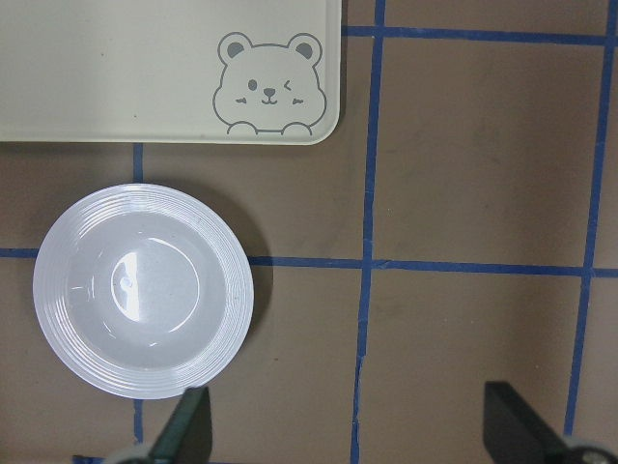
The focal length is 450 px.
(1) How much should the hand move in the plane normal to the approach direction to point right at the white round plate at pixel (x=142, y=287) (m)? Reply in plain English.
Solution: Aligning the claw with the white round plate at pixel (x=142, y=287) in the gripper frame takes 0.192 meters left and 0.037 meters down.
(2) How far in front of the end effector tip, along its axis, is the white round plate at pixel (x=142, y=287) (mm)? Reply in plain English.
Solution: Ignoring sideways offset, the white round plate at pixel (x=142, y=287) is ahead of the fingertips along the approach axis by 316 millimeters.
